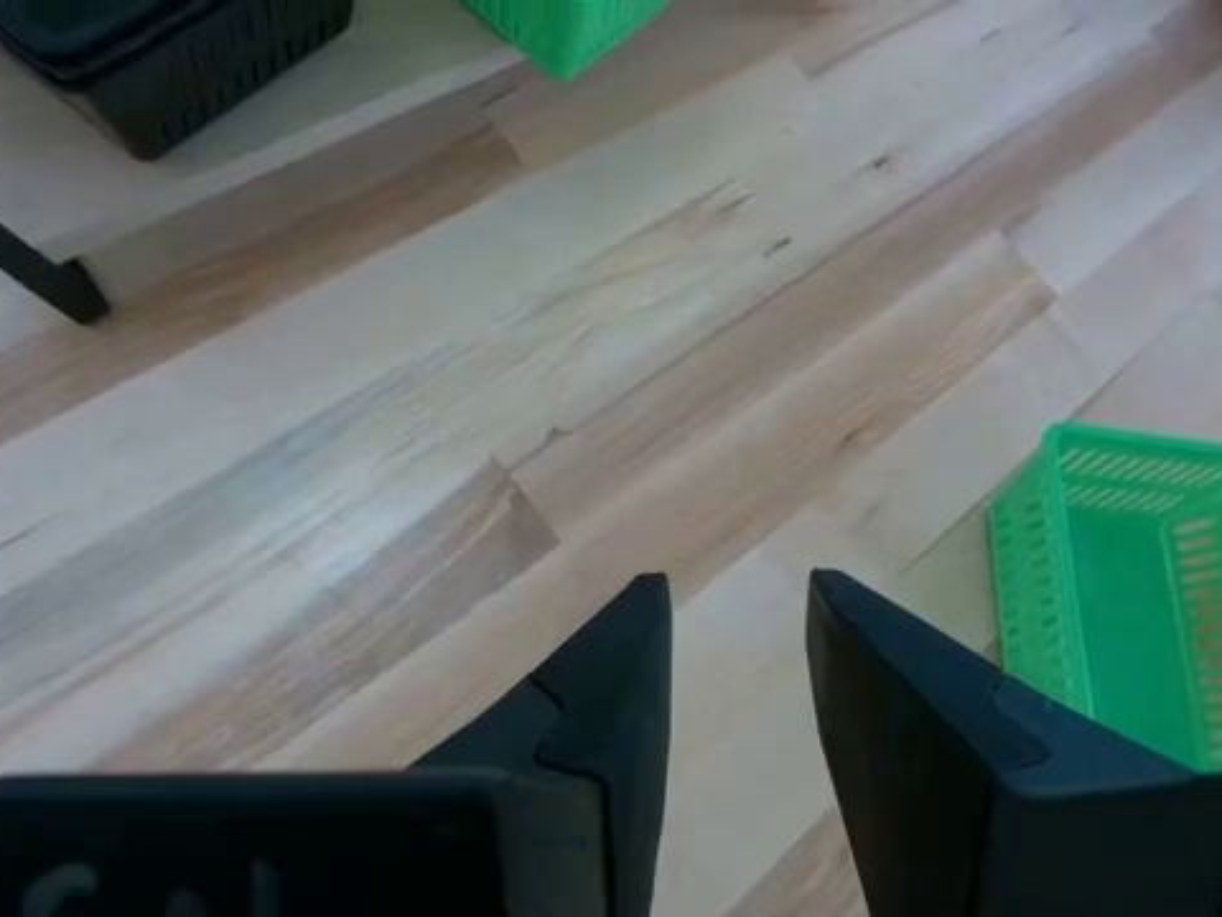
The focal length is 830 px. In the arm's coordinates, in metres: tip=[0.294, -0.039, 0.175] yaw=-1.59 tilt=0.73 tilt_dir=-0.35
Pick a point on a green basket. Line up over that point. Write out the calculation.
Green basket: at (1167, 625)
Spot straight below the gripper: (542, 699)
Gap right in the image ~ 0.259 m
Gap up in the image ~ 0.033 m
Image right, in the arm's axes = (cos(yaw), sin(yaw)) = (cos(-1.59), sin(-1.59)) = (-0.019, -1.000)
Image up, in the arm's axes = (-sin(yaw), cos(yaw)) = (1.000, -0.019)
Move = gap right * image right + gap up * image up = 0.259 * (-0.019, -1.000) + 0.033 * (1.000, -0.019) = (0.028, -0.260) m
Target = tip + move = (0.294, -0.039) + (0.028, -0.260) = (0.322, -0.299) m
Distance to move = sqrt(0.028**2 + (-0.260)**2) = 0.262 m
Lined up already (within 0.02 m)? 0.262 >= 0.02, so no
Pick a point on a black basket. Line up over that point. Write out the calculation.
Black basket: at (154, 62)
Spot straight below the gripper: (542, 699)
Gap right in the image ~ -0.124 m
Gap up in the image ~ 0.157 m
Image right, in the arm's axes = (cos(yaw), sin(yaw)) = (cos(-1.59), sin(-1.59)) = (-0.019, -1.000)
Image up, in the arm's axes = (-sin(yaw), cos(yaw)) = (1.000, -0.019)
Move = gap right * image right + gap up * image up = -0.124 * (-0.019, -1.000) + 0.157 * (1.000, -0.019) = (0.159, 0.121) m
Target = tip + move = (0.294, -0.039) + (0.159, 0.121) = (0.453, 0.082) m
Distance to move = sqrt(0.159**2 + 0.121**2) = 0.200 m
Lined up already (within 0.02 m)? 0.200 >= 0.02, so no
